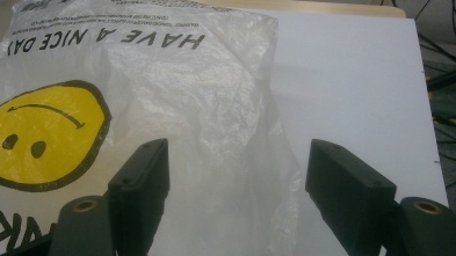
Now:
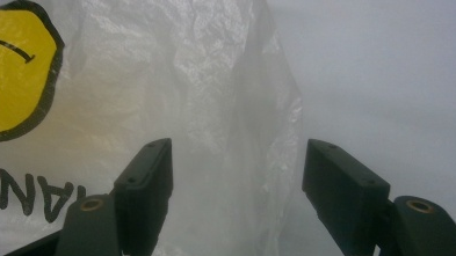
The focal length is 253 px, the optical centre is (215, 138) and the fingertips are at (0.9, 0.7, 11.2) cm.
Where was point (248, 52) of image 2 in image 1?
[258, 134]
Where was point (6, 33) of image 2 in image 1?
[63, 103]
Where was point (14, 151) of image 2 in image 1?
[48, 201]
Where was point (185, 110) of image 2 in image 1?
[205, 176]
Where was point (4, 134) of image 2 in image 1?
[44, 186]
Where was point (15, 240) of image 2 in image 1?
out of view
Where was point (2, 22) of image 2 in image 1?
[61, 95]
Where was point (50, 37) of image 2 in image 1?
[100, 110]
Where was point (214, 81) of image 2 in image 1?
[230, 155]
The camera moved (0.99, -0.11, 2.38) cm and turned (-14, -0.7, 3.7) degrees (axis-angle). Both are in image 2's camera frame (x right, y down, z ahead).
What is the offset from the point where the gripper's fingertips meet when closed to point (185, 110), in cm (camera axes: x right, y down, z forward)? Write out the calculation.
In image 1: (205, 176)
Lens distortion: small, but there's too little parallax to triangulate reliably
Estimated depth ≈ 17.6 cm
Right of the camera = (x - centre x) · depth / focal length = (185 - 215) · 17.6 / 253 = -2.1 cm
Down from the camera = (y - centre y) · depth / focal length = (110 - 138) · 17.6 / 253 = -1.9 cm
From the fingertips = (right, down, depth) - fingertips = (-2.1, -1.9, 17.6) - (0.9, 0.7, 11.2) = (-3.0, -2.6, 6.4) cm
Would closing now pinch that exact spot? no
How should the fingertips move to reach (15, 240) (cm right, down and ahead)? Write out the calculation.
In image 1: out of view, so can't triangulate
Estimated depth ≈ 15.7 cm
Right of the camera = (x - centre x) · depth / focal length = (15 - 215) · 15.7 / 253 = -12.4 cm
Down from the camera = (y - centre y) · depth / focal length = (240 - 138) · 15.7 / 253 = 6.3 cm
From the fingertips = (right, down, depth) - fingertips = (-12.4, 6.3, 15.7) - (0.9, 0.7, 11.2) = (-13.3, 5.6, 4.5) cm
Would closing now pinch that exact spot? no
